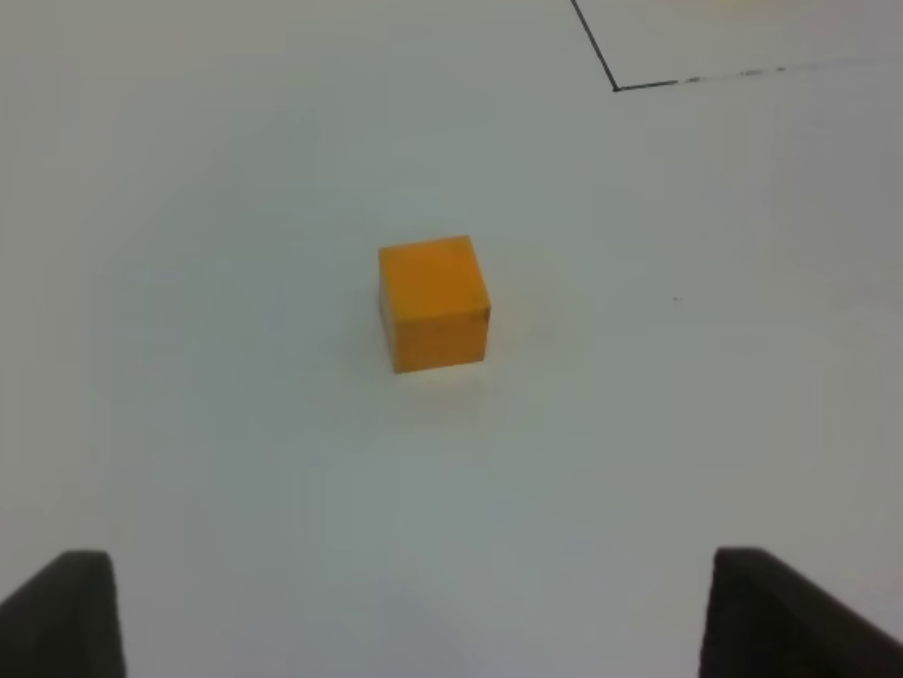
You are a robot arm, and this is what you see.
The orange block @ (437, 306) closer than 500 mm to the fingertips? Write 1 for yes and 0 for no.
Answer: 1
